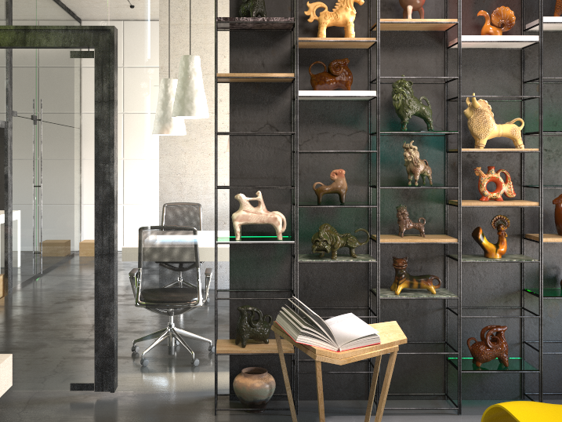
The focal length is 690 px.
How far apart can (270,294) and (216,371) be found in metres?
0.60

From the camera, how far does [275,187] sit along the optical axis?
14.7 feet

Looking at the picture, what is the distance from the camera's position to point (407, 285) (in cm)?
439

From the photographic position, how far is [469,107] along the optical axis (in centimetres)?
436

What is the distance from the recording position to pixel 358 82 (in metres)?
4.48

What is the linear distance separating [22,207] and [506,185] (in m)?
3.12

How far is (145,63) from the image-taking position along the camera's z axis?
175 inches

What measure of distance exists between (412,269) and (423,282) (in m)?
0.21

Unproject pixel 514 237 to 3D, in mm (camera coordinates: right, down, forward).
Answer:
(1514, 165, 4614)

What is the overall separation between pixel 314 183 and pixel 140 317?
4.71 ft

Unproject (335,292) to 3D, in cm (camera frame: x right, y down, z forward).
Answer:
(35, 53, 457)

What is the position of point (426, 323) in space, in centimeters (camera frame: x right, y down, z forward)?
(94, 72, 462)

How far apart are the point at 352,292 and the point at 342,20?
1732 millimetres

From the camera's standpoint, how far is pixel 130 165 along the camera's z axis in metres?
4.49

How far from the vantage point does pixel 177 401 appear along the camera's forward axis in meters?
4.55

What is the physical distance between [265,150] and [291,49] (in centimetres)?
68

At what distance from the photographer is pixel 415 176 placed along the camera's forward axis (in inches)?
170

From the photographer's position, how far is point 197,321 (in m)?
4.59
